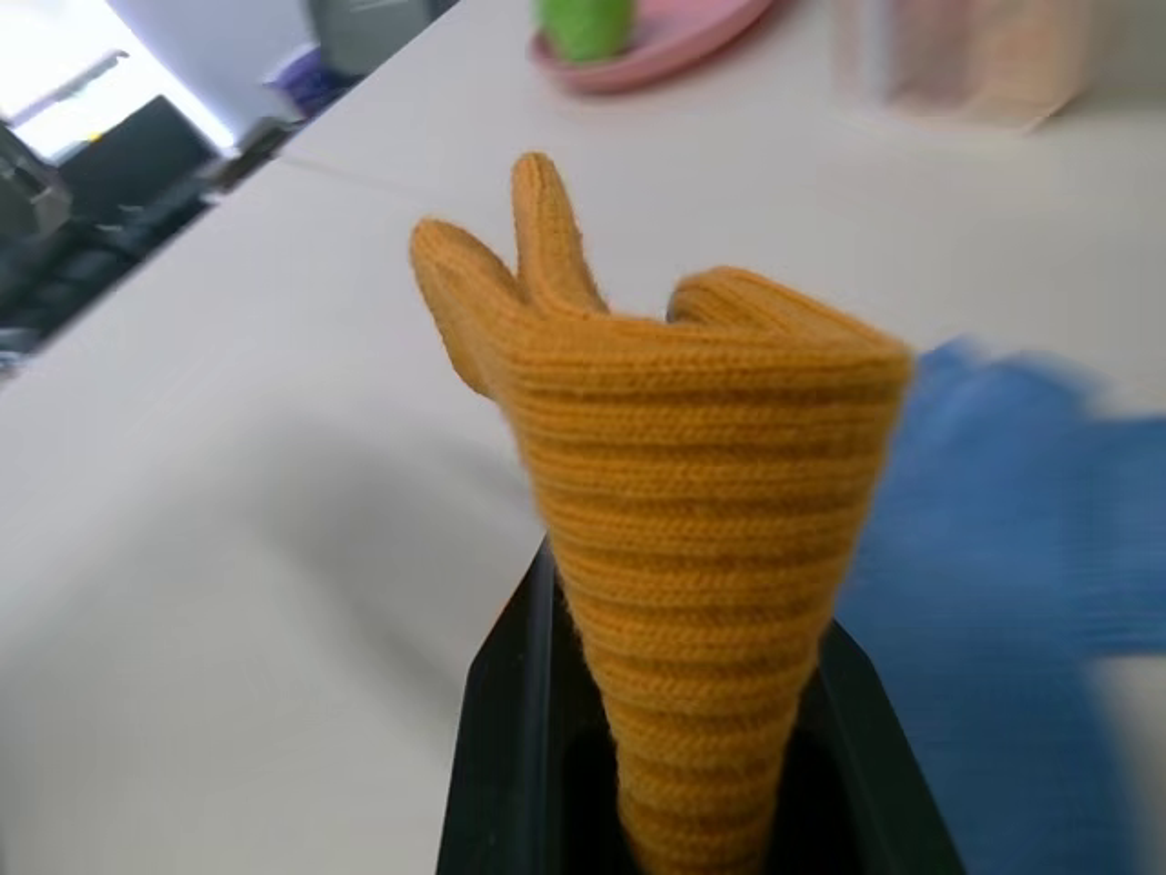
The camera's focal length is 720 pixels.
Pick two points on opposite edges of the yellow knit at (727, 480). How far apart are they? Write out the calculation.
Real size ≈ 2.9 cm
Endpoints: (552, 547), (896, 417)
Size in the image = √((896 - 552)² + (547 - 417)²) = 368 px
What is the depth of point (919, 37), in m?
0.332
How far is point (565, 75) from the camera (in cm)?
47.6
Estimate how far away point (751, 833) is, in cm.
5.6
